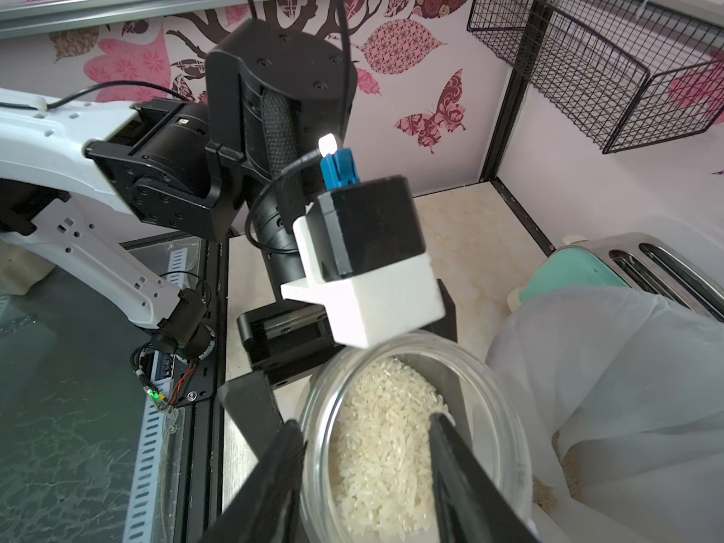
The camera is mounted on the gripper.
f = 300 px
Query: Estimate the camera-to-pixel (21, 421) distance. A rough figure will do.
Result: 531 mm
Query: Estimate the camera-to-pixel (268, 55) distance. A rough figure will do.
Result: 147 mm
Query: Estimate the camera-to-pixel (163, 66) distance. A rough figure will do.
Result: 516 mm
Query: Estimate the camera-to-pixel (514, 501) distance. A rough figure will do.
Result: 101 mm
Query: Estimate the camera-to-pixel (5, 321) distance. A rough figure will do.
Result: 641 mm
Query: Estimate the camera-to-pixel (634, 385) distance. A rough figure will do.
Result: 336 mm
